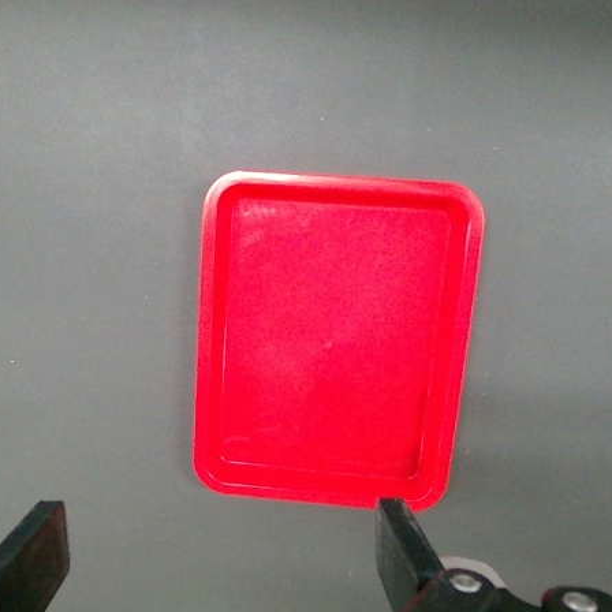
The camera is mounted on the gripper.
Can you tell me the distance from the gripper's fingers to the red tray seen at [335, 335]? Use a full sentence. Distance from the claw tips to the red tray seen at [335, 335] is estimated at 39.8 cm.
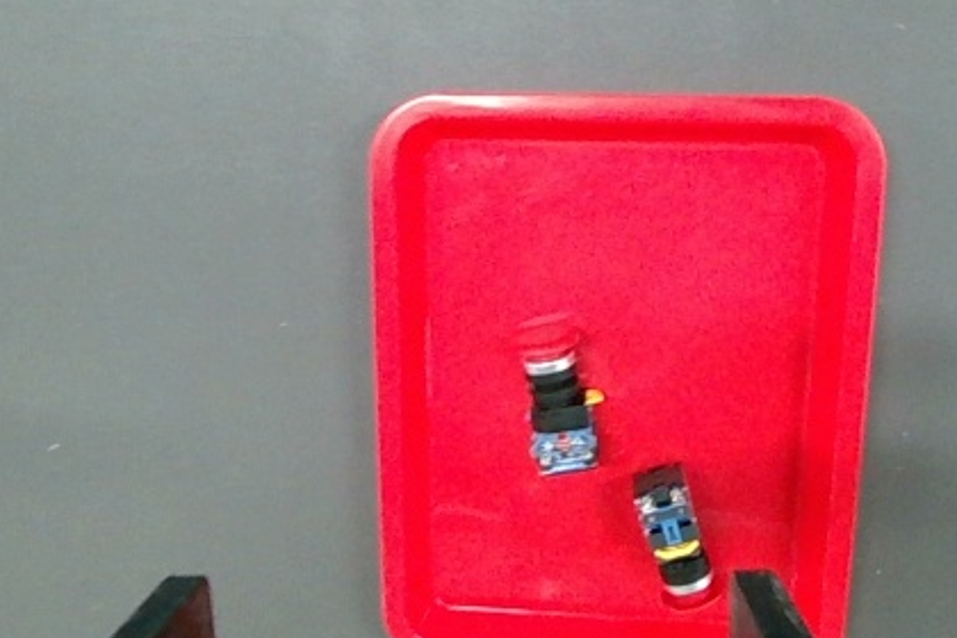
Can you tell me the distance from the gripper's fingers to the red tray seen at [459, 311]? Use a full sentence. Distance from the claw tips to the red tray seen at [459, 311] is estimated at 34.6 cm.
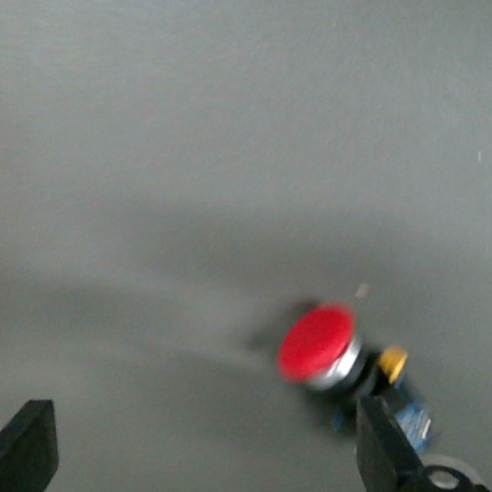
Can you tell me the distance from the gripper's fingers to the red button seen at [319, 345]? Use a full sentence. Distance from the claw tips to the red button seen at [319, 345] is estimated at 7.1 cm.
